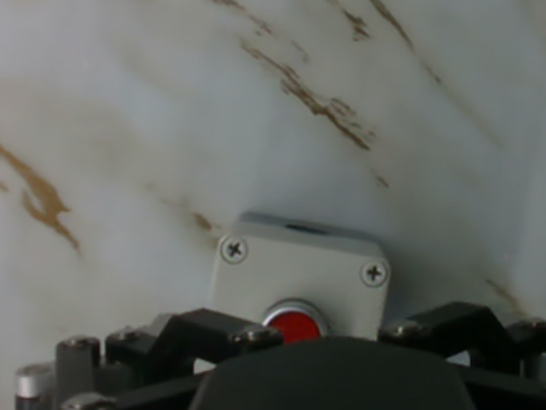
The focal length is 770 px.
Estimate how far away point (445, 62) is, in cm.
41.2
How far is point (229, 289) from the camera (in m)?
0.319
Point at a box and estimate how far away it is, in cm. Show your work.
Pixel: (304, 261)
Edge pixels: (213, 267), (385, 298)
Size in the image = √((385 − 213)² + (298 − 267)²) = 175 px
Actual size ≈ 7.2 cm
Distance = focal length × actual size ÷ size in the image = 770 × 7.2 ÷ 175 = 31.7 cm
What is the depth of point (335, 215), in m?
0.405
